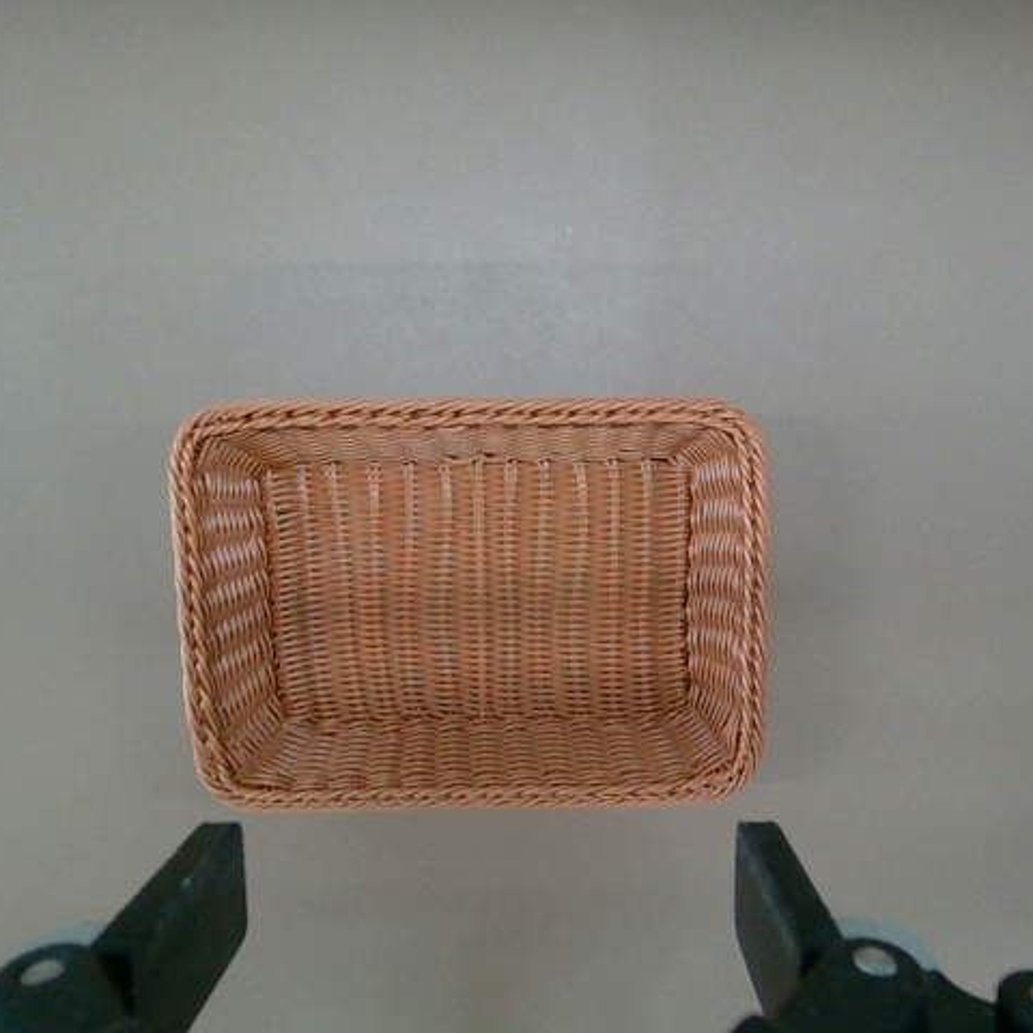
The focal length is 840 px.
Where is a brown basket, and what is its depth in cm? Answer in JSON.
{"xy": [455, 603], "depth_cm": 54.4}
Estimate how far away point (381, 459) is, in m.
0.524
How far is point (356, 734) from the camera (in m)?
0.545
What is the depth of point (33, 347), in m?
0.519
